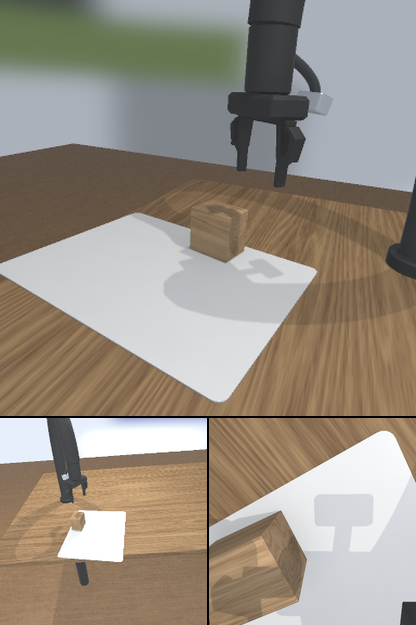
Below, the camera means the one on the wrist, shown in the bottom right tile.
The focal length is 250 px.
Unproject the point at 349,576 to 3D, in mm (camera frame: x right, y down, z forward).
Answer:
(36, 53, 240)

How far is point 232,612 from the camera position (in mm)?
174

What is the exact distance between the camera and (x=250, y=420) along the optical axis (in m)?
0.208

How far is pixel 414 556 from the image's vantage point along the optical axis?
0.755 feet

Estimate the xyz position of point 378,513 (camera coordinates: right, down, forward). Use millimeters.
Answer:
(59, -7, 221)

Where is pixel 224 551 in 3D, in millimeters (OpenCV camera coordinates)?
(-58, 20, 166)

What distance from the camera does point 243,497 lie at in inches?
8.92

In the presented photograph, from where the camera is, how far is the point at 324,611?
0.827ft

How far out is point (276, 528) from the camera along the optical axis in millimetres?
192

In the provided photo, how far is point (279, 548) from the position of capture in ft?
0.589

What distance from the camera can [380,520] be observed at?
0.730 ft

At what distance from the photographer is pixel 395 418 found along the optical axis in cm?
20.0
